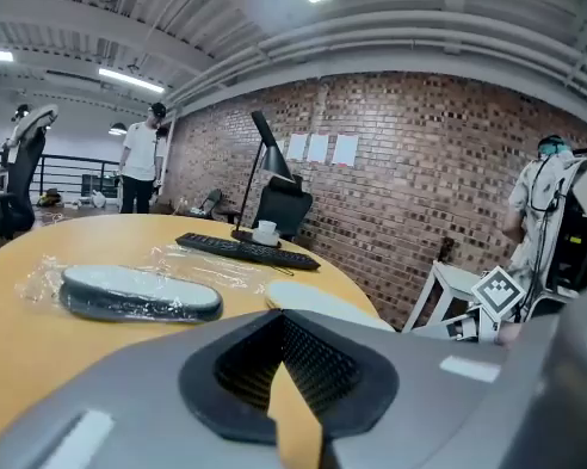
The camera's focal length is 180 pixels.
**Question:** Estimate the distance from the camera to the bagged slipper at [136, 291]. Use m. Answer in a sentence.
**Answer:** From the lens, the bagged slipper at [136, 291] is about 0.21 m away.

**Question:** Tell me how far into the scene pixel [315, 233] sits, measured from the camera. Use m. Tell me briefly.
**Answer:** Pixel [315, 233] has a depth from the camera of 1.84 m.

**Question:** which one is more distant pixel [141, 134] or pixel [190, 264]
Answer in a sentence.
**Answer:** Depth comparison of pixel [141, 134] and pixel [190, 264]: the farther is pixel [141, 134].

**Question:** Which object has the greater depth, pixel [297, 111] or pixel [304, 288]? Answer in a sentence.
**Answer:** Measured from the camera, the farther of pixel [297, 111] and pixel [304, 288] is pixel [297, 111].

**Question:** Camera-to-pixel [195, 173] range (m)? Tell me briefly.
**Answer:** Pixel [195, 173] is at a depth of 3.06 m.

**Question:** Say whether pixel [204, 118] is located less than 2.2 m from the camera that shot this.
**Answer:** no

